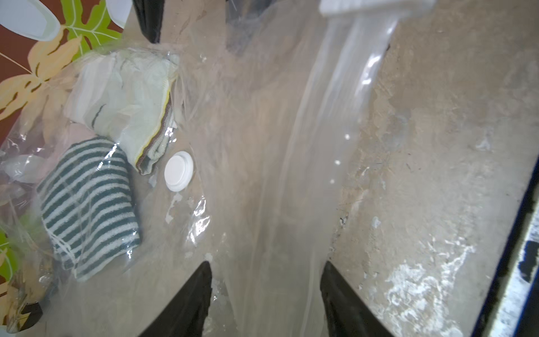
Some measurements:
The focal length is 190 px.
What is the fingertip distance to the round white valve cap @ (178,169)? Report lengths in m.
=> 0.226
my fingertips and the striped towel @ (90,223): how far apart? Report lengths in m.
=> 0.333
